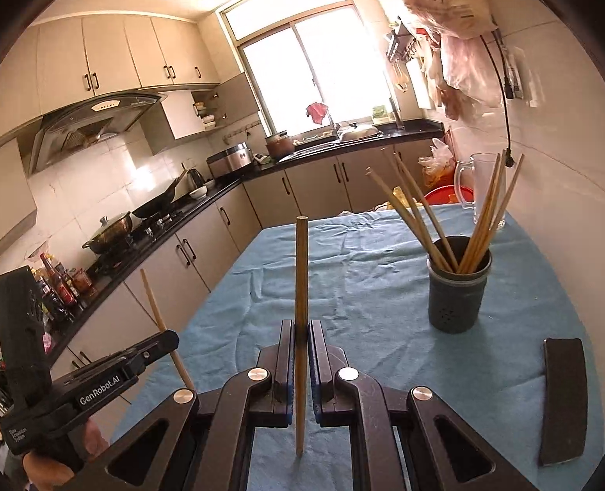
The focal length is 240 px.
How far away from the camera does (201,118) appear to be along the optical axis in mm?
1803

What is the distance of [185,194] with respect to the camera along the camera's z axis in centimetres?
177.3

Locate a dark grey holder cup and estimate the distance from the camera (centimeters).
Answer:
(458, 299), 22.3 centimeters

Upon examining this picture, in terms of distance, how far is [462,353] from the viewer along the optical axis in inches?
8.68

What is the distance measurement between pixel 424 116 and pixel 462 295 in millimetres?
1842

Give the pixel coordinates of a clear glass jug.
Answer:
(481, 182)

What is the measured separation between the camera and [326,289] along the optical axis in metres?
0.412

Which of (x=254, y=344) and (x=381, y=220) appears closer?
(x=254, y=344)

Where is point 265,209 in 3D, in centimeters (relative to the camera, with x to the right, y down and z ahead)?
(-27.8, -27.7, 179.6)

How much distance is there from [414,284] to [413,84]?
166.0 cm

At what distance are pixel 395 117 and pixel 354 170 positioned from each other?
0.674 metres

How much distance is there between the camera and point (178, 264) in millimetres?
1109

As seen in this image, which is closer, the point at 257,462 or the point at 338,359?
the point at 338,359

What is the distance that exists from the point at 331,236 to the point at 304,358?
47.6cm

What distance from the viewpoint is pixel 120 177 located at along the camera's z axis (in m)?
1.263

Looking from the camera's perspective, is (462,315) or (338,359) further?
(462,315)

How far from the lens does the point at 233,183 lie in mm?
1604

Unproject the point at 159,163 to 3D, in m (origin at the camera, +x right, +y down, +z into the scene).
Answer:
(-1.137, -0.685, 1.595)

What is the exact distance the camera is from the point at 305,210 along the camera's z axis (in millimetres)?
1708
